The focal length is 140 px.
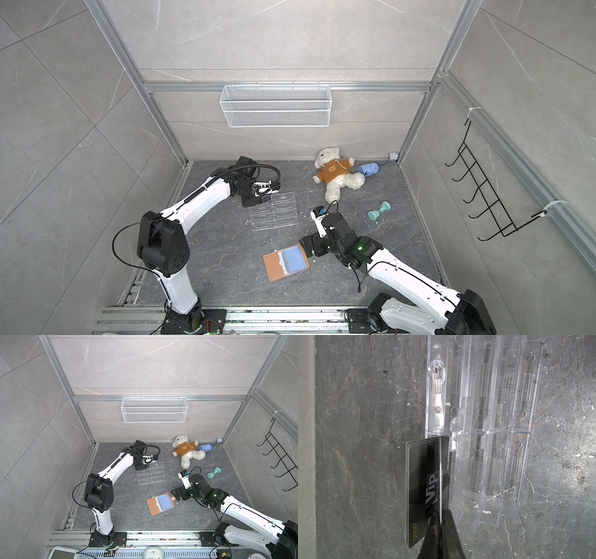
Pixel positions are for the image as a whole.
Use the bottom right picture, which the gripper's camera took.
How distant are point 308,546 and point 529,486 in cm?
58.7

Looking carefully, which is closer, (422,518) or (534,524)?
(422,518)

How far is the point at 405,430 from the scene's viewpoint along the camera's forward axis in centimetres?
23.7

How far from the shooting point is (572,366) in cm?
15.9

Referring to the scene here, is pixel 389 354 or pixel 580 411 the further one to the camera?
pixel 389 354

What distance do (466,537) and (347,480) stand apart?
10.54 inches

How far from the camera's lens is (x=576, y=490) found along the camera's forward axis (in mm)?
184

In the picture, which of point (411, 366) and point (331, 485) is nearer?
point (411, 366)

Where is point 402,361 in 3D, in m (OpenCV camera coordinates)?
(-0.070, -0.126, 0.213)

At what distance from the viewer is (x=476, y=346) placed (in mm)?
181

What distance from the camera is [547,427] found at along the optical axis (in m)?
0.178

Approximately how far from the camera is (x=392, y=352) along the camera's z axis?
21.5cm

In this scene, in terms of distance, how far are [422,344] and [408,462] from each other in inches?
7.00

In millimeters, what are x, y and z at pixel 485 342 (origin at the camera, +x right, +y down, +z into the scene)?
(50, -125, 177)

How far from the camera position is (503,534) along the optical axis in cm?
22.5

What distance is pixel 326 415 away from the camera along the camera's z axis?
0.285 metres

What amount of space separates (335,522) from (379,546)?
0.133m

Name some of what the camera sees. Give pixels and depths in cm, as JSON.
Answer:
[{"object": "rack", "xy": [480, 429], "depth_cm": 20.1}]
